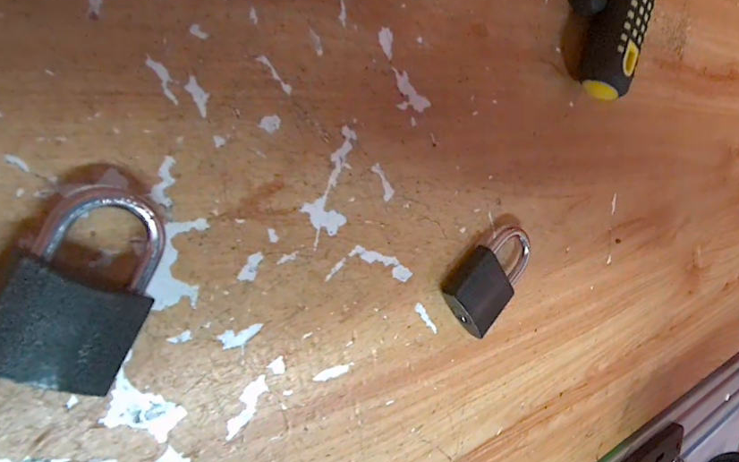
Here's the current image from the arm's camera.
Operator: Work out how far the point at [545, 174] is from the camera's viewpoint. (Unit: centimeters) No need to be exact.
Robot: Somewhere near 30 cm.
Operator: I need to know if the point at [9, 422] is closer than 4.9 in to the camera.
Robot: No.
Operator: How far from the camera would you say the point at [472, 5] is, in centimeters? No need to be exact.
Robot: I'd estimate 25 cm.
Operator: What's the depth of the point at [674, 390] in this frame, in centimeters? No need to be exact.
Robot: Maybe 46 cm.
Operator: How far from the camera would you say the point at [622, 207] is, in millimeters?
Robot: Roughly 353 mm.
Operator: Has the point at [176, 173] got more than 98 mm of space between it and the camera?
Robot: Yes.
